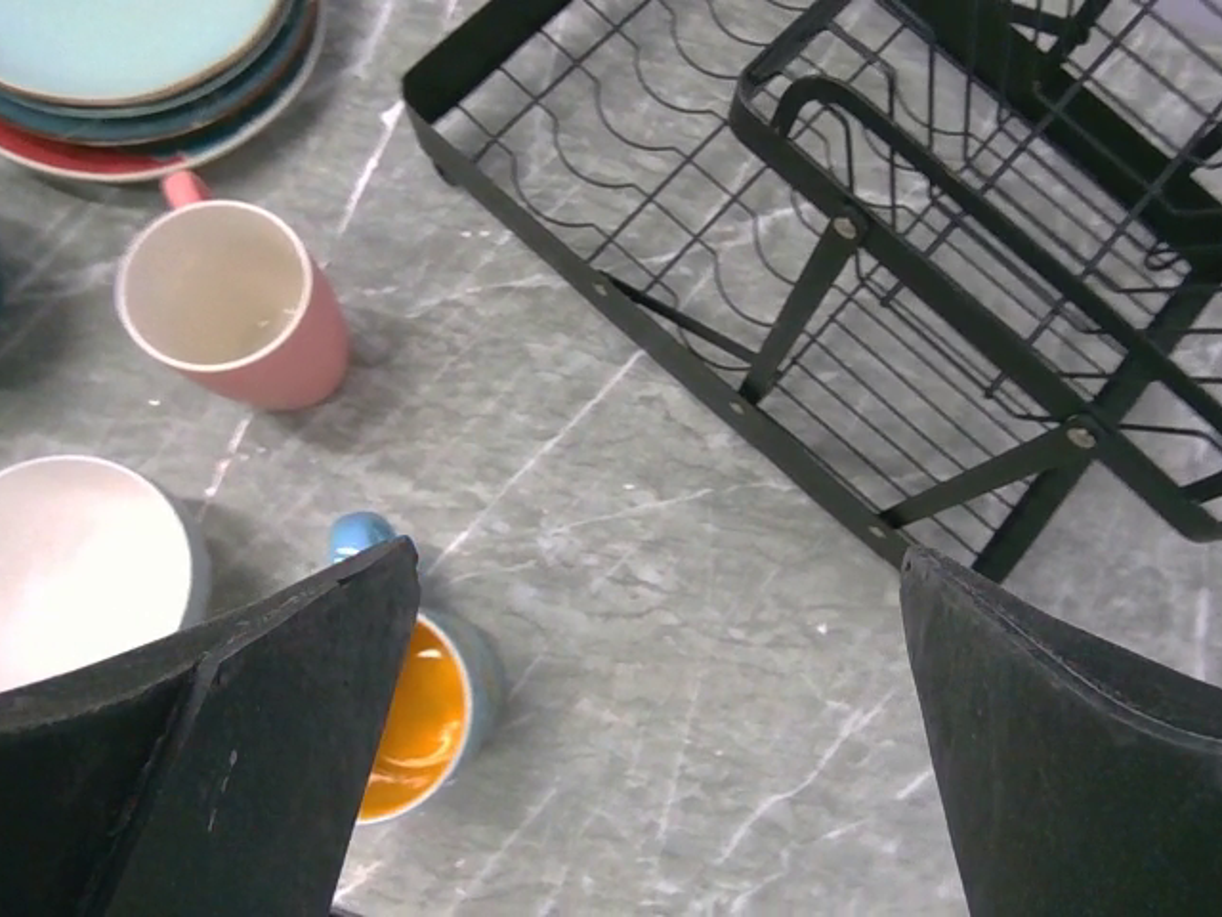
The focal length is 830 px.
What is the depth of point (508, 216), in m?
0.461
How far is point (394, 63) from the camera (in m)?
0.511
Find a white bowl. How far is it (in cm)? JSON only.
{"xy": [60, 572], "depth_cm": 40.1}
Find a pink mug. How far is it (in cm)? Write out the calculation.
Position in the image: (222, 291)
Endpoints: (198, 383), (283, 222)
Size in the image = √((283 − 198)² + (383 − 222)²) = 182 px
Actual size ≈ 8.2 cm
Distance from the camera = focal length × actual size ÷ size in the image = 830 × 8.2 ÷ 182 = 37.4 cm
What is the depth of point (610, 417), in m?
0.478
